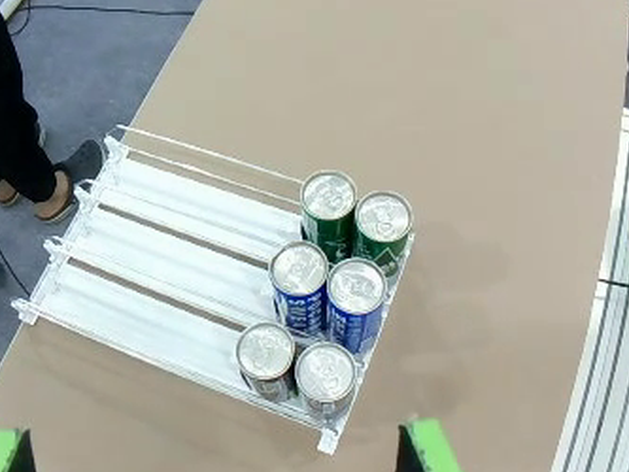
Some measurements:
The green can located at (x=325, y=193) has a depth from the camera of 24.2 in.
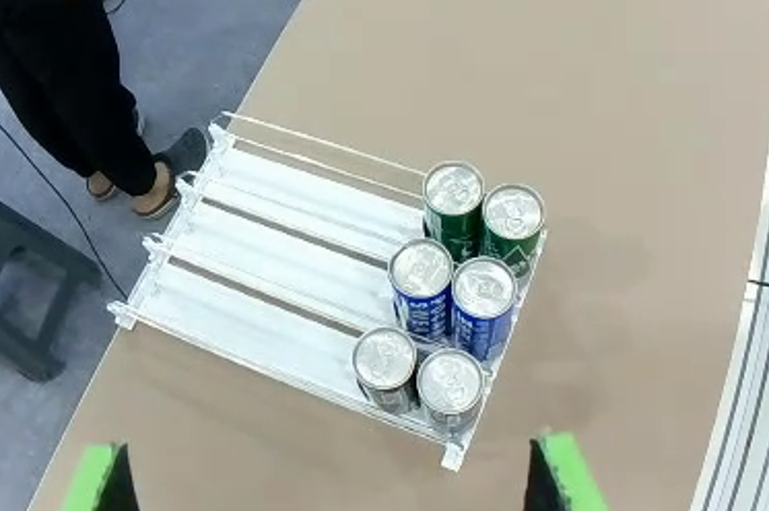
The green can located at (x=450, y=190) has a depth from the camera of 24.1 in.
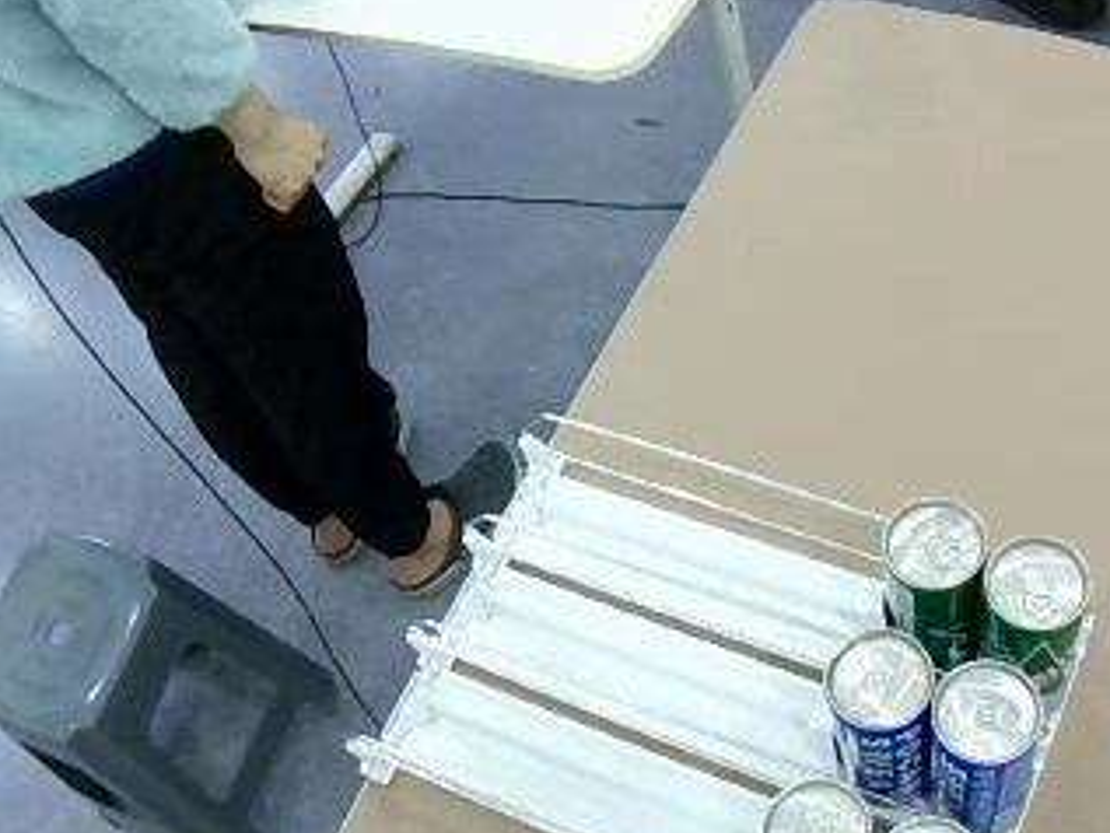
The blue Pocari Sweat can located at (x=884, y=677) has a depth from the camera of 23.0 in.
